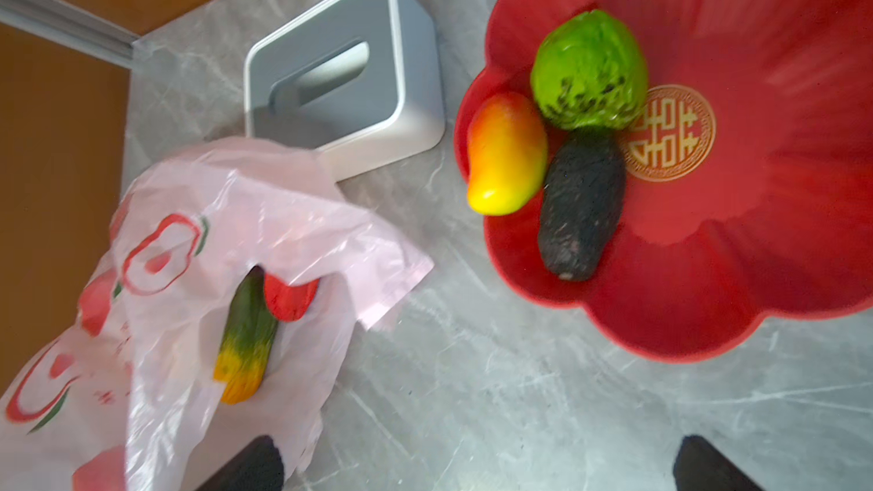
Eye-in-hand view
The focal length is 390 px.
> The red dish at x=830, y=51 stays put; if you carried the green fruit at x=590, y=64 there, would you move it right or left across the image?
Right.
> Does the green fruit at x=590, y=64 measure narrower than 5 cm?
No.
